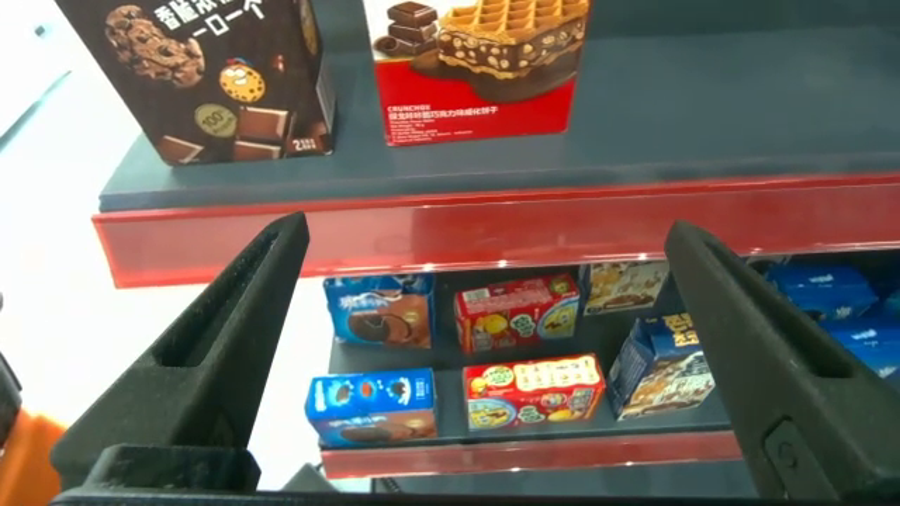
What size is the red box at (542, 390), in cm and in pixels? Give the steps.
Physical span: about 15.5 cm
Edges: (467, 399), (605, 384)
Span in pixels = sqrt((605 - 467)^2 + (399 - 384)^2) = 139 px
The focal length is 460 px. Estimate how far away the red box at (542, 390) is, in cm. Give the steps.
Distance from the camera = focal length * physical span / span in pixels = 460 * 15.5 / 139 = 51.3 cm
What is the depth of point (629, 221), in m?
0.252
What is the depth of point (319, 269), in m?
0.264
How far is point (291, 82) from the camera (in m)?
0.256
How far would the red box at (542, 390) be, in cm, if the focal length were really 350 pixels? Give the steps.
Distance from the camera = focal length * physical span / span in pixels = 350 * 15.5 / 139 = 39.0 cm
